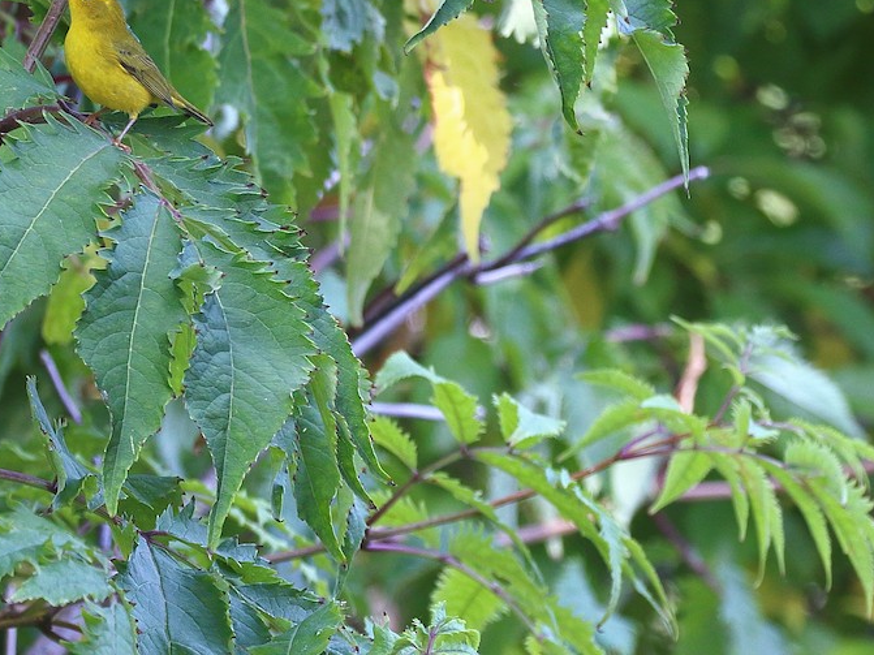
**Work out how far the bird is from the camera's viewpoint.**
114.2 cm

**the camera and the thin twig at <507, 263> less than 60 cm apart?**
no

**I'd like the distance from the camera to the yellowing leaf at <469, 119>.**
115.4 cm

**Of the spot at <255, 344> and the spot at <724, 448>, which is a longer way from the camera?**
the spot at <724, 448>

